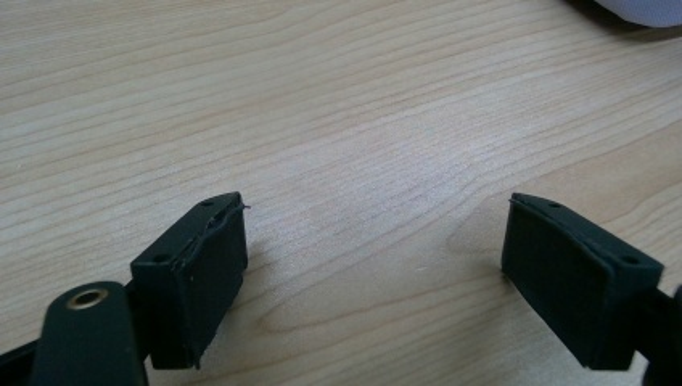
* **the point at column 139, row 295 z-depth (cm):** 6
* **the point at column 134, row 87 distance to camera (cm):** 13
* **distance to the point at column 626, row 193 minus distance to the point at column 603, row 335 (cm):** 6
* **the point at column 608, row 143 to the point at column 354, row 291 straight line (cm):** 11
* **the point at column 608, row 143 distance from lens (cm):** 13
